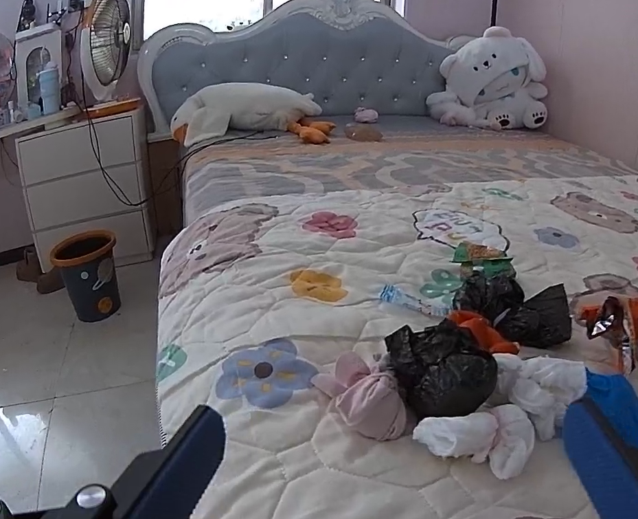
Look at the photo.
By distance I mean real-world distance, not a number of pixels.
The straight-line distance between the point at [571, 367] and the point at [399, 14] is 234 cm.
Depth comparison of the point at [88, 247] and the point at [480, 199]: the farther is the point at [88, 247].
The distance between the camera and the point at [556, 97] comes out to 193 cm.
Judging by eye, the point at [571, 367] is 25 cm from the camera.
Between the point at [50, 258] and the point at [340, 342], the more distant from the lens is the point at [50, 258].
Relative to the camera, the point at [399, 14] sits at a depth of 206 cm.
